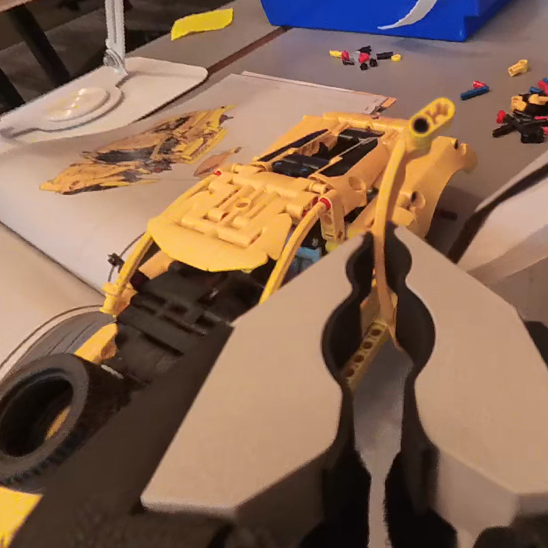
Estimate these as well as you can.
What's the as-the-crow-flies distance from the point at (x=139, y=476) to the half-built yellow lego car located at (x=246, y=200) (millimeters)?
161 millimeters
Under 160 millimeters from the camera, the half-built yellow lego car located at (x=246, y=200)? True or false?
False
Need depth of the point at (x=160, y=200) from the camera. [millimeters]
325 millimeters
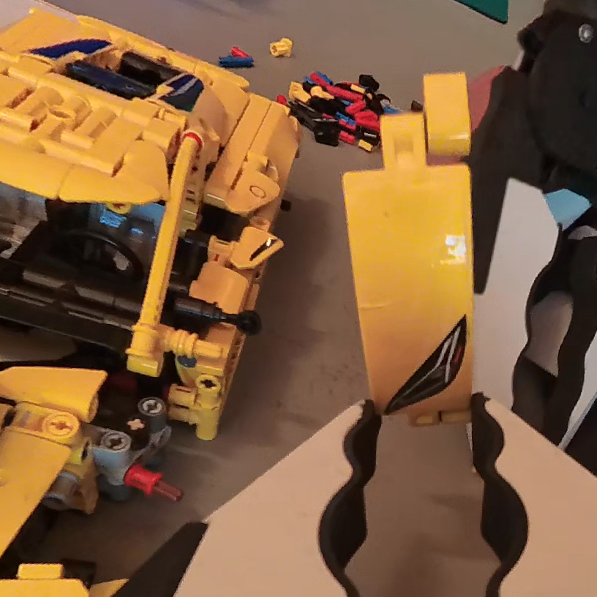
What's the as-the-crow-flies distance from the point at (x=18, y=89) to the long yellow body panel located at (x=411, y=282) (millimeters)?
146 millimeters
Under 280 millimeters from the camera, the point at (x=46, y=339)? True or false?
True
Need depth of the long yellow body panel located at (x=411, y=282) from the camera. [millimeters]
122 millimeters
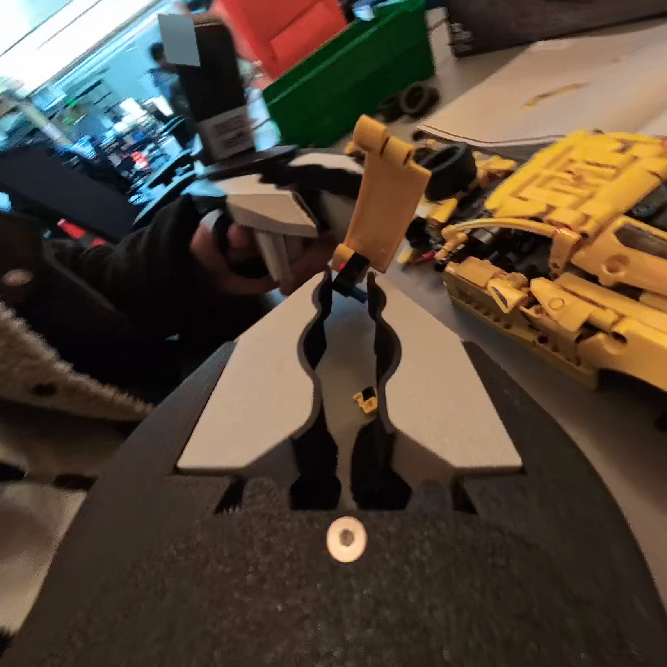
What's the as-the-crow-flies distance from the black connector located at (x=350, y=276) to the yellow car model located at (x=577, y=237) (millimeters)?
98 millimeters
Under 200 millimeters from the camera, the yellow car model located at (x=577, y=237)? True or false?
True
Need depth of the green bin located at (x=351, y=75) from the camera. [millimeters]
484 millimeters
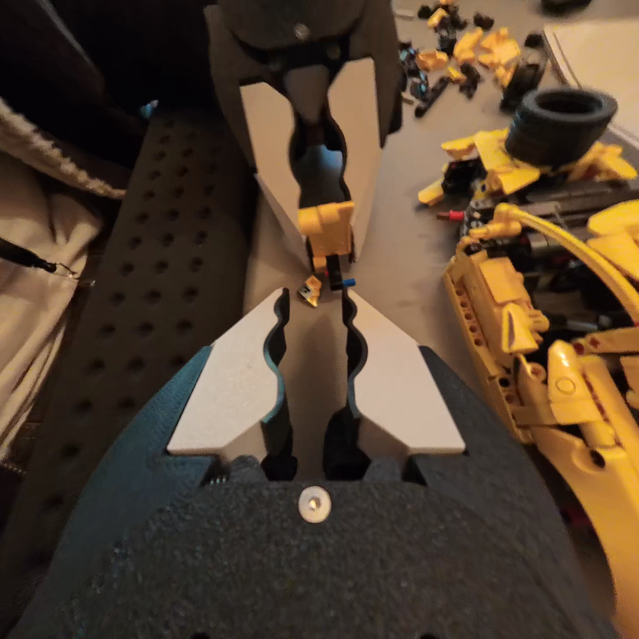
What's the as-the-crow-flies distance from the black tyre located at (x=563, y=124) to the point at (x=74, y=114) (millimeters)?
316 millimeters
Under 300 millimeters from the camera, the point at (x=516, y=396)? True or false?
True
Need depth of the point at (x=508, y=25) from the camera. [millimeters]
284 millimeters
